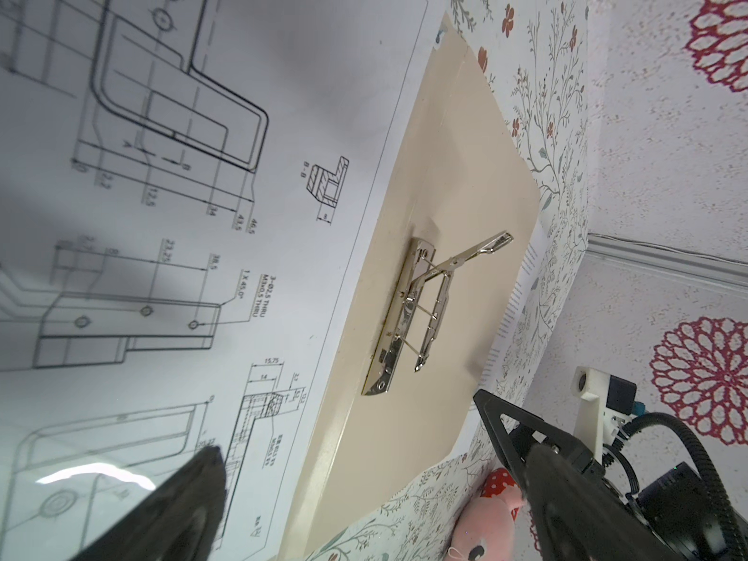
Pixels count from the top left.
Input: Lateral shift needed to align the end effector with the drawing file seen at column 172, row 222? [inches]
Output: left by 2.5 in
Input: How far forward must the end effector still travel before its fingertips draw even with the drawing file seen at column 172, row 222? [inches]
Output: 1.4 in
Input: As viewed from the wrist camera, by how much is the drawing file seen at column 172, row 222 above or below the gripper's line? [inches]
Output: up by 2.3 in
